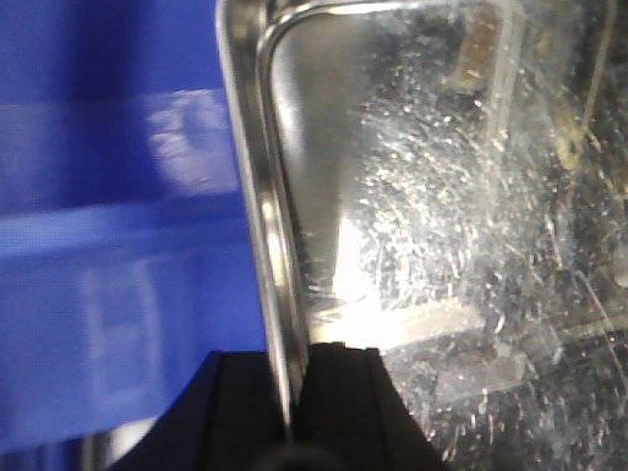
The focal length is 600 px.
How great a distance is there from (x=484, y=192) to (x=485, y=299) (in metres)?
0.027

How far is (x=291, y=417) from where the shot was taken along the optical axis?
94 mm

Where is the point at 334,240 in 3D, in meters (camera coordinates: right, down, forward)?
(0.005, 0.001, 0.150)

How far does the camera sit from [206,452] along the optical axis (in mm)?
81

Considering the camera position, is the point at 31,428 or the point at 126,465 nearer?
the point at 126,465

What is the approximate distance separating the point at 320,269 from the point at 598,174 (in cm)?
8.4

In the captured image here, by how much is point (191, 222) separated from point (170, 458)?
13.4cm

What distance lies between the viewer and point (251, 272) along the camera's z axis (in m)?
0.251

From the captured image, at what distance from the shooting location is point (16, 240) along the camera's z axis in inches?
7.56

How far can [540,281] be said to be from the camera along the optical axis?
0.162 meters

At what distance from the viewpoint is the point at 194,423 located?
0.083 meters

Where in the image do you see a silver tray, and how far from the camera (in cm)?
(454, 252), 15.4 cm

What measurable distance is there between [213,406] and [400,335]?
6.9 cm

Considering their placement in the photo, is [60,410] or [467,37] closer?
[467,37]

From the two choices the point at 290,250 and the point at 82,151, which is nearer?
the point at 290,250

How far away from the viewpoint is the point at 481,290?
0.512ft

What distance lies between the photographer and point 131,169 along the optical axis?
0.501m

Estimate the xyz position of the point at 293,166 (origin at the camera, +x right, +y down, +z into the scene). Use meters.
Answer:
(-0.005, -0.017, 0.152)
